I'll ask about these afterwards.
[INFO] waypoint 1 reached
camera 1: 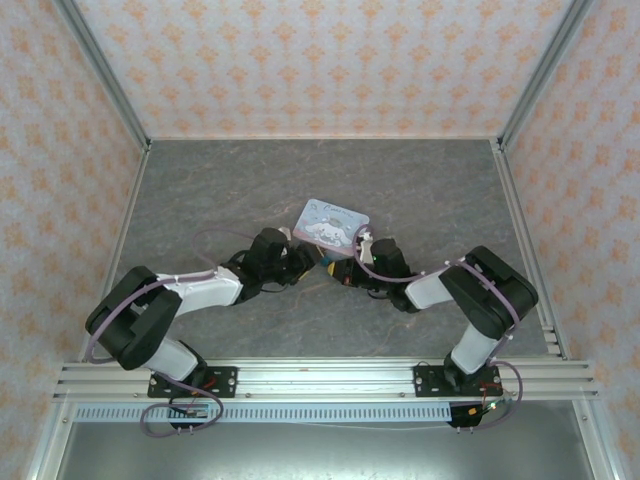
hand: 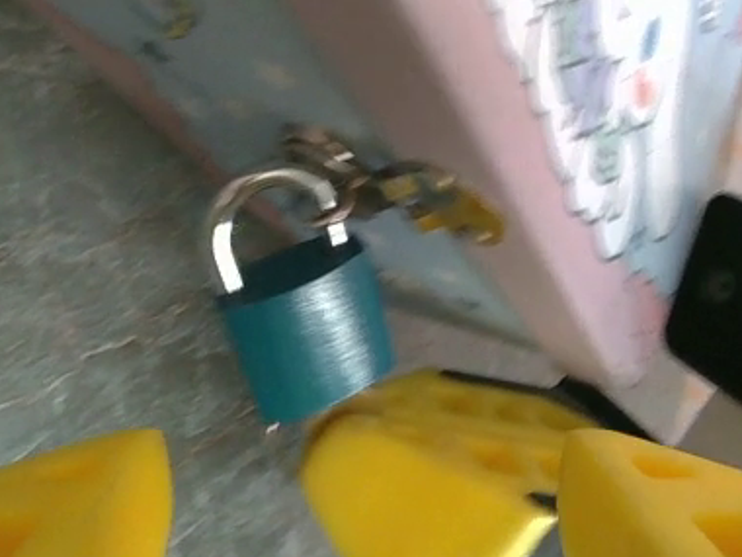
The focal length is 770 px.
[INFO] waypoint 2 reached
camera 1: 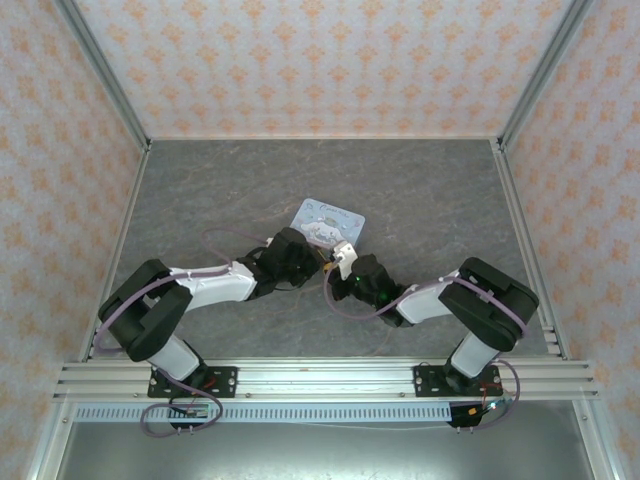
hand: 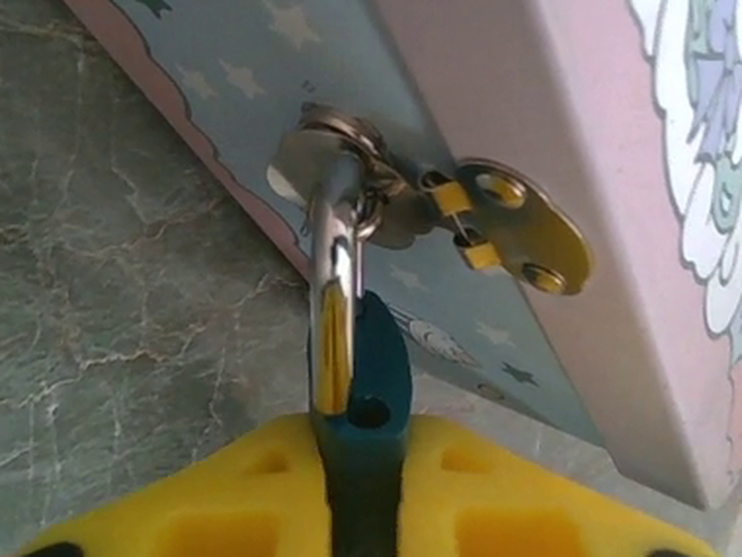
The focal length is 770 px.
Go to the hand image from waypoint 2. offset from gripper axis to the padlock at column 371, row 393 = 0.1 cm right, 1.7 cm up
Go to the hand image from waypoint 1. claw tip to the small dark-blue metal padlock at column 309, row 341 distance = 2.6 cm
